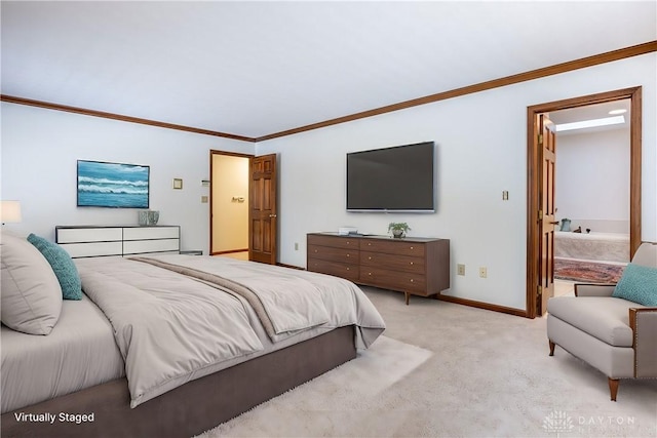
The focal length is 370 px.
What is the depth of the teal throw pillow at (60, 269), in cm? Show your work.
Endpoints: (34, 233), (75, 300)
Physical span ≈ 40.3 cm
Span in pixels = sqrt((75 - 34)^2 + (300 - 233)^2) = 79 px
Distance = focal length * physical span / span in pixels = 370 * 40.3 / 79 = 188.7 cm
